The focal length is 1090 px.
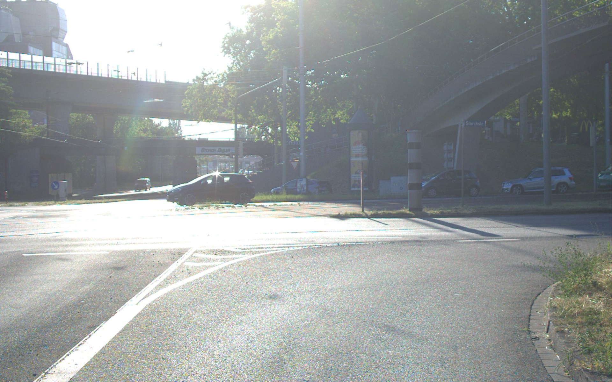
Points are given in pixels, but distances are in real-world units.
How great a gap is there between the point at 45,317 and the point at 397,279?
5.45 metres

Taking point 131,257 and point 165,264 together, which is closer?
point 165,264

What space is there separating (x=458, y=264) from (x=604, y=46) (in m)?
31.0

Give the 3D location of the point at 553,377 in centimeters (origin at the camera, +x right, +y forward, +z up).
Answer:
(187, 817, -141)

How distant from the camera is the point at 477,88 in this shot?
208 feet

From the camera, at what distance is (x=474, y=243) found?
21821 millimetres

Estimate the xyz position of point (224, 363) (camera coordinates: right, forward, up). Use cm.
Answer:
(-62, 862, -138)

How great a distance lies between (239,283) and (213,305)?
2309 mm

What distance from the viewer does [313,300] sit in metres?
12.6

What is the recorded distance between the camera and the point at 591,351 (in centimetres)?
832

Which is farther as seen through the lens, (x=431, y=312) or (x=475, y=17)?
(x=475, y=17)

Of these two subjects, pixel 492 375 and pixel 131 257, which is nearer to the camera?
pixel 492 375

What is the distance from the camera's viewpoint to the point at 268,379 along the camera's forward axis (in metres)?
7.91

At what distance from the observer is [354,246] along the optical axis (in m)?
20.9

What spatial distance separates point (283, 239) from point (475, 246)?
4.13 metres

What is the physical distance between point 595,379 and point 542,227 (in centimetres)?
1970

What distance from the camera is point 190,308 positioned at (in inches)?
465

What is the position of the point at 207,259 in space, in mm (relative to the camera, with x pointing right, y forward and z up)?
(-1574, 17924, -1187)

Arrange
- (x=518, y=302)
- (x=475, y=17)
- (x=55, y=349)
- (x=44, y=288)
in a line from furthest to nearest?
1. (x=475, y=17)
2. (x=44, y=288)
3. (x=518, y=302)
4. (x=55, y=349)

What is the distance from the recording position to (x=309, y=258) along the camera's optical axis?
18345 mm

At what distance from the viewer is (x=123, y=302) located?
1237 centimetres

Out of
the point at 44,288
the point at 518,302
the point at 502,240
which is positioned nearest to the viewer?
the point at 518,302

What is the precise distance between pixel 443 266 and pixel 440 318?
580 cm
